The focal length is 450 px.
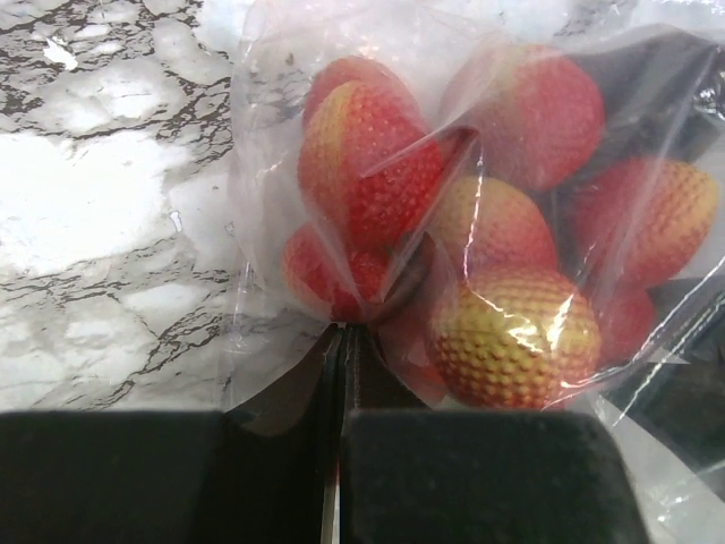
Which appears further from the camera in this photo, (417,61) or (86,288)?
(417,61)

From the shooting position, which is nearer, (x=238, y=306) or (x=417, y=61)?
(x=238, y=306)

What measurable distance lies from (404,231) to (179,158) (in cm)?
7.9

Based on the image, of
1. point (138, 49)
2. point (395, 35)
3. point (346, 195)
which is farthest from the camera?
point (395, 35)

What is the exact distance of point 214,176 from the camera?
0.487 ft

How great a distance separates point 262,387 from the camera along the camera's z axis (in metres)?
0.159

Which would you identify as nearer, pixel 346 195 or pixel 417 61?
pixel 346 195

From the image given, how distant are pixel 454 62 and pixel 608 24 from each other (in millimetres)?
97

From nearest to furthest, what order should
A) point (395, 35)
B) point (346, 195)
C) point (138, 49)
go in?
point (346, 195), point (138, 49), point (395, 35)

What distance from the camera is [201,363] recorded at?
15.0 centimetres

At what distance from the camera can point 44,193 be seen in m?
0.130

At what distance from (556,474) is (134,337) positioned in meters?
0.142

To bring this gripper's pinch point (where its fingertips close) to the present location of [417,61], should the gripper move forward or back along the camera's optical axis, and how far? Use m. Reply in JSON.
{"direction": "forward", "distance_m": 0.025}

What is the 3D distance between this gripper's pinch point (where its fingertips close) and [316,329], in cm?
2.0

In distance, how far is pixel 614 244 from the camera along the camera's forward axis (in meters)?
0.129

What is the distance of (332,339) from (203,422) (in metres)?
0.092

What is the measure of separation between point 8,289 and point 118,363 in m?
0.037

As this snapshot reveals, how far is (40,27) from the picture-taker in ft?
0.420

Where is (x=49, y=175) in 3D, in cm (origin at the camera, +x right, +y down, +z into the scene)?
(-9.4, -3.1, 13.0)

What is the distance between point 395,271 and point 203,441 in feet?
0.326

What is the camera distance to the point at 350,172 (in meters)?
0.116

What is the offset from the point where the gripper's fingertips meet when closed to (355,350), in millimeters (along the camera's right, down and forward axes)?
(4, 0, -34)

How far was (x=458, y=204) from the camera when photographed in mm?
125

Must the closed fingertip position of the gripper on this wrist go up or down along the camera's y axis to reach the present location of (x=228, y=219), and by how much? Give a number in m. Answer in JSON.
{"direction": "up", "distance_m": 0.038}

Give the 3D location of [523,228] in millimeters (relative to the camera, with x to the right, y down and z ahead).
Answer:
(45, -14, 126)

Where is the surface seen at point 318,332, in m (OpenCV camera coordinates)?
(-0.018, 0.020, 0.165)

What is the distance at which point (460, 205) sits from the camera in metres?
0.125
